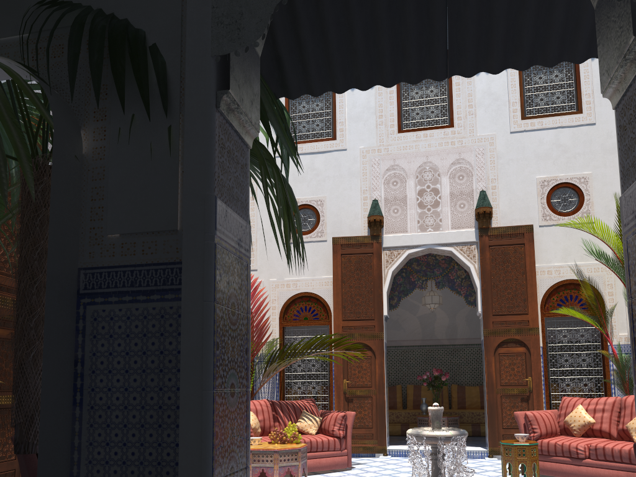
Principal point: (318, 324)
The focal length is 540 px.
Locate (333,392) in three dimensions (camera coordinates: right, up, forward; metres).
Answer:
(0.18, -0.79, 6.27)

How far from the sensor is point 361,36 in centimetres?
227

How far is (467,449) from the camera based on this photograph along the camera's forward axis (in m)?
5.93

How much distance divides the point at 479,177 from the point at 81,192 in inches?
205

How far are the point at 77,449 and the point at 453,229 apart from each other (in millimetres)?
5207

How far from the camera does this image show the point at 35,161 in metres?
2.35

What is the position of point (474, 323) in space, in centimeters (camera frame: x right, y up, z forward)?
(237, 1, 826)

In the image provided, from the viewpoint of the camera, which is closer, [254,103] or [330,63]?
[254,103]

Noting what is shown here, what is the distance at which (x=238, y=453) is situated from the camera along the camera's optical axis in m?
1.56

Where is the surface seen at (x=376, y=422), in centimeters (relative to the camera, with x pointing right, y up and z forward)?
(65, -110, 607)

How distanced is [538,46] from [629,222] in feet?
3.98

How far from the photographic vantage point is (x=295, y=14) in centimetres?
223

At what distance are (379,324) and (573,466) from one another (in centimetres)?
251

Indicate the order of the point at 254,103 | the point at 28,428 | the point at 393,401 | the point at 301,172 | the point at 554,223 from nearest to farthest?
1. the point at 254,103
2. the point at 28,428
3. the point at 554,223
4. the point at 301,172
5. the point at 393,401

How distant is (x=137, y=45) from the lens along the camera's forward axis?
1.83 m

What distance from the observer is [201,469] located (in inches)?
53.9

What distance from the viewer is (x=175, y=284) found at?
1755mm

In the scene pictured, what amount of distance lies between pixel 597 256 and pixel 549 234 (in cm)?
113

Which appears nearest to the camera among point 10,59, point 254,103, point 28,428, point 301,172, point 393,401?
point 254,103

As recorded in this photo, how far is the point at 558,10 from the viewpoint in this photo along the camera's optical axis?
2.11 metres

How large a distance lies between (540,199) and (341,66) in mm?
4334

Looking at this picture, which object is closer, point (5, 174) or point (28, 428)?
point (5, 174)
